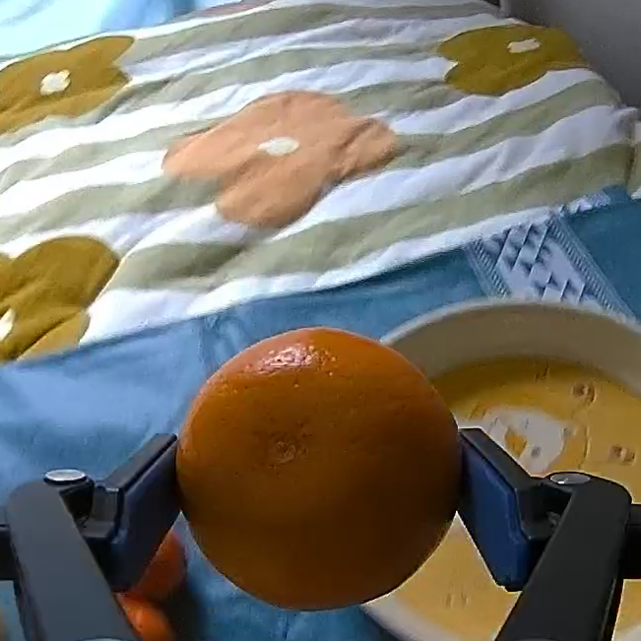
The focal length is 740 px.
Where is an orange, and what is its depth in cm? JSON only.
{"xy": [318, 449], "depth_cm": 12.1}
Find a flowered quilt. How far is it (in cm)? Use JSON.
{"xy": [104, 187], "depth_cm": 89.2}
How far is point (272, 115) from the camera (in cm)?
98.5
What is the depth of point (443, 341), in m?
0.376
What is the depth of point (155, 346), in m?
0.425
